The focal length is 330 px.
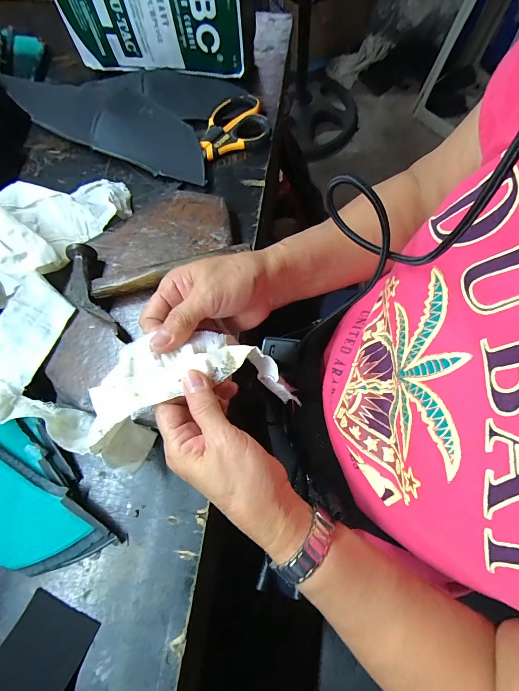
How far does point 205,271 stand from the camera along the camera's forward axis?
0.844 ft

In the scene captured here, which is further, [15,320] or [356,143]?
[356,143]

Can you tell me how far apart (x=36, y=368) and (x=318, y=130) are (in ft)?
5.007

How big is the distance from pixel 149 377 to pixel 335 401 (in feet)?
0.503

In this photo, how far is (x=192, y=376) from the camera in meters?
0.237

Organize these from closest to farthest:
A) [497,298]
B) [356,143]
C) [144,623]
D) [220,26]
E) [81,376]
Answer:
[497,298] → [144,623] → [81,376] → [220,26] → [356,143]

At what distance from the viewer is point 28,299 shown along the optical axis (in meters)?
0.341

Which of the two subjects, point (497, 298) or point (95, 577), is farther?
point (95, 577)

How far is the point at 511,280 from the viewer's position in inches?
6.30

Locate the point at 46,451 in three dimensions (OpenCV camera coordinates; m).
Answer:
(-0.198, 0.103, 0.307)

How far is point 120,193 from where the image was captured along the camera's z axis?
429mm

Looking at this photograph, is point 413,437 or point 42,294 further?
point 42,294

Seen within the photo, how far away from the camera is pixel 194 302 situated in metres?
0.249

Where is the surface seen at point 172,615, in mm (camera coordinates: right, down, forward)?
(-73, 231, 260)

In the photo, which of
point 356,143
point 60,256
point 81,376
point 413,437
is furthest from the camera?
point 356,143

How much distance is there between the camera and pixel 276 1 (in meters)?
1.410

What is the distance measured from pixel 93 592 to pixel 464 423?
32.5cm

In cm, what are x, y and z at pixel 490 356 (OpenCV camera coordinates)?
(11.8, 0.7, 16.1)

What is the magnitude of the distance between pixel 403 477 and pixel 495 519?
2.35 inches

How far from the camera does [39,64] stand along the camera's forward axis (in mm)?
529

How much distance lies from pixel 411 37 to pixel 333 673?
80.21 inches

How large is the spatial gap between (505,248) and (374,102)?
65.81 inches

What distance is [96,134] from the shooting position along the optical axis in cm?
45.2
